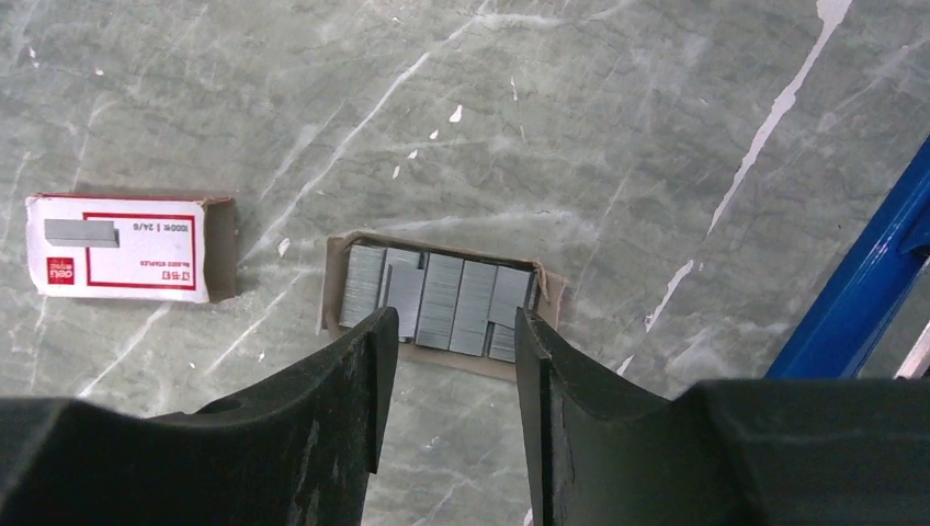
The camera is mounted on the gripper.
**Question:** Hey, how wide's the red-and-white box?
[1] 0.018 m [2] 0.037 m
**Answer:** 2

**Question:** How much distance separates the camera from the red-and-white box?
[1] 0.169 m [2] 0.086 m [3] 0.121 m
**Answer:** 1

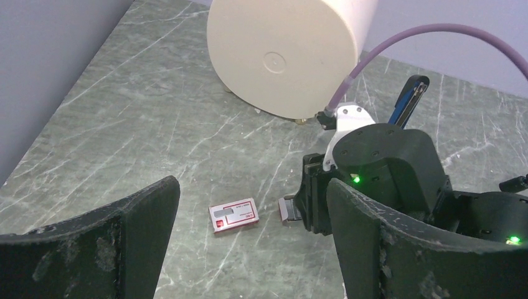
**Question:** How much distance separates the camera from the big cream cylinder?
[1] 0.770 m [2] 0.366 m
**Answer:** 2

